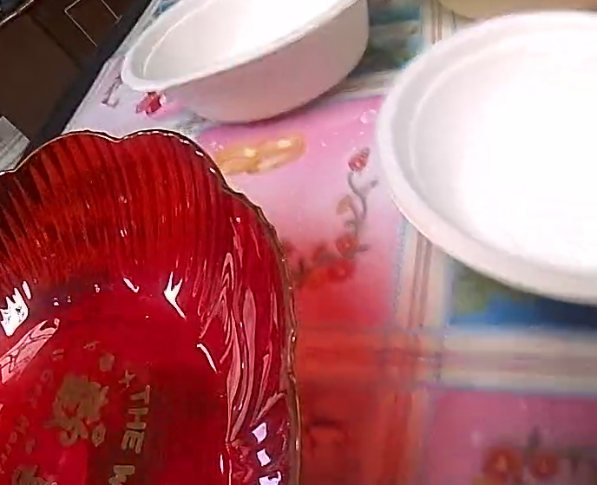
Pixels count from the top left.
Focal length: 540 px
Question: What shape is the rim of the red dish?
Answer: Its rim is curved and wavy, with a scalloped edge.

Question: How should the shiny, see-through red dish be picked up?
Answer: Gently, by its rim

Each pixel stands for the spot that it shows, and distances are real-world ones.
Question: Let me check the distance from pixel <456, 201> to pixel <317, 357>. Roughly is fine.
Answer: 7 centimetres.

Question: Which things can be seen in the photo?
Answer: There is a red dish and white bowls on a colourful patterned tablecloth.

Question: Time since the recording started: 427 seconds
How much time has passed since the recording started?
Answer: 427 seconds have passed since the recording started.

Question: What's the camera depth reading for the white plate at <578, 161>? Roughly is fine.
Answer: 19 centimetres.

